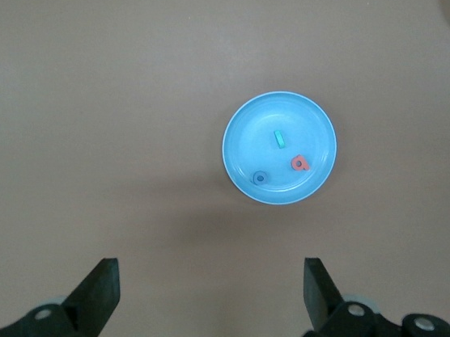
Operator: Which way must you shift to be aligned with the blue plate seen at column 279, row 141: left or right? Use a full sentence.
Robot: The side of the gripper that the blue plate seen at column 279, row 141 is on is the right.
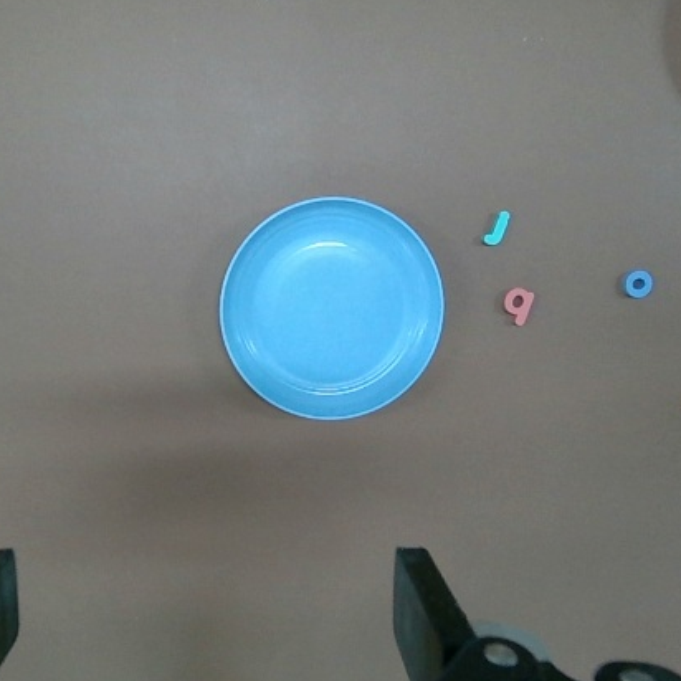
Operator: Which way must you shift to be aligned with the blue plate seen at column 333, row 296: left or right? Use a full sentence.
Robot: The side of the gripper that the blue plate seen at column 333, row 296 is on is the right.
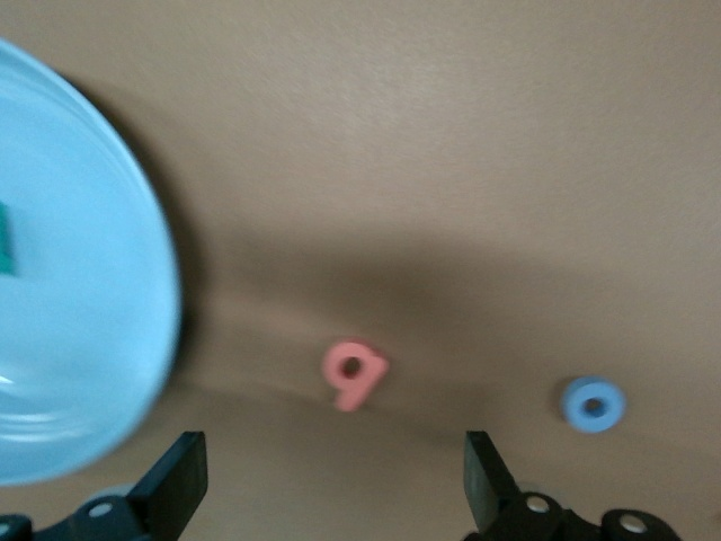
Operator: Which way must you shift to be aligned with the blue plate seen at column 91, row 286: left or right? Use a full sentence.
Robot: The side of the gripper that the blue plate seen at column 91, row 286 is on is the left.
